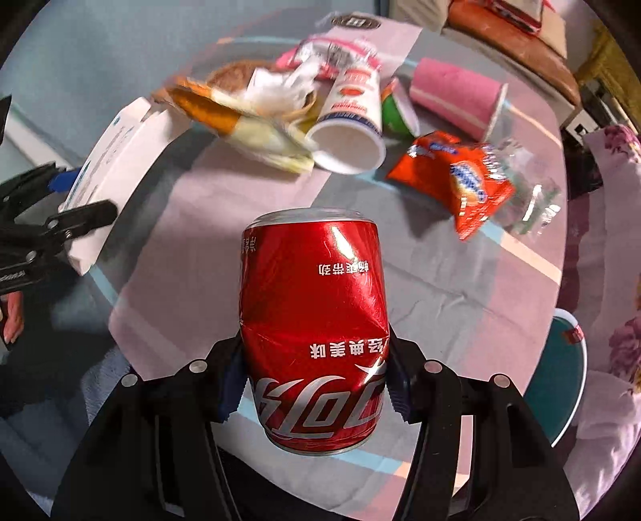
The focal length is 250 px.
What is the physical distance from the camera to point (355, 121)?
0.500 ft

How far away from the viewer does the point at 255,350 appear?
0.084m

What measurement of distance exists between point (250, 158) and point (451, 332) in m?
0.227

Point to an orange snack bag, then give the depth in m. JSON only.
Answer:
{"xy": [208, 110], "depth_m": 0.137}

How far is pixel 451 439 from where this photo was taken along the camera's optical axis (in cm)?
4.3

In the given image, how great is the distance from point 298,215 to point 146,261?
7.65 inches

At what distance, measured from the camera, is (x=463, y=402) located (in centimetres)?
6.0

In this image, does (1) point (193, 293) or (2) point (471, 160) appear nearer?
(2) point (471, 160)

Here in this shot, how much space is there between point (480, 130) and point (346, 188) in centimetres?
13.4

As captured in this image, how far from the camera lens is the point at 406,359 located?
0.270 ft

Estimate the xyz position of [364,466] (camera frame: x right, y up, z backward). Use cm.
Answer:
(3.8, -16.4, -14.0)

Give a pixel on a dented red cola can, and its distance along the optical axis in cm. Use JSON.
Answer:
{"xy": [315, 329], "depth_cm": 8.1}

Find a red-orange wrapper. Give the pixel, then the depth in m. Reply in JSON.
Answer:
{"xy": [457, 176], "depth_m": 0.141}

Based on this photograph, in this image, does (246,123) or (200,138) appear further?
(200,138)

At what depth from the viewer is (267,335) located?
0.083 m

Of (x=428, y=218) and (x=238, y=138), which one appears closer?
(x=238, y=138)

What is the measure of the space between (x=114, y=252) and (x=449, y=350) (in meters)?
0.336

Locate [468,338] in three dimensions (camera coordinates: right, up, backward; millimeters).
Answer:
(117, -62, -156)

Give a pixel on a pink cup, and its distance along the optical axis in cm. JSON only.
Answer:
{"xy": [457, 100], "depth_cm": 15.5}

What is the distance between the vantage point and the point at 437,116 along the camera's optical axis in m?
0.204

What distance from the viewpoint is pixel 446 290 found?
16.7cm

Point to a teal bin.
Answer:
(561, 373)

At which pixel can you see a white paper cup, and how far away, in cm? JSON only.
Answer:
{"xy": [353, 120], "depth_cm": 15.2}
